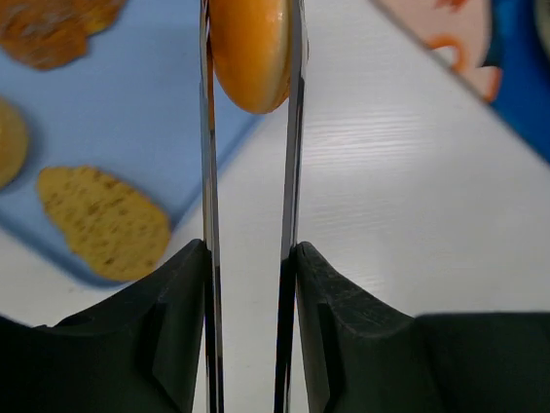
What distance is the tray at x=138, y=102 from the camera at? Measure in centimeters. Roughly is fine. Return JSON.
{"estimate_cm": 27}

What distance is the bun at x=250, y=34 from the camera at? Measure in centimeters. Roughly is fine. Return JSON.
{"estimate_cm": 14}

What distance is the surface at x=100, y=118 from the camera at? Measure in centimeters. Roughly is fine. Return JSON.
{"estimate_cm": 27}

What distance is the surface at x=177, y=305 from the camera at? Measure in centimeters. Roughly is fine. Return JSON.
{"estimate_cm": 9}

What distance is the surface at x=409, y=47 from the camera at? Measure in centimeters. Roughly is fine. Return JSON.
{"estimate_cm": 30}

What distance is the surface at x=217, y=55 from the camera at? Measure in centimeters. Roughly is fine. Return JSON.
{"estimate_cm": 16}

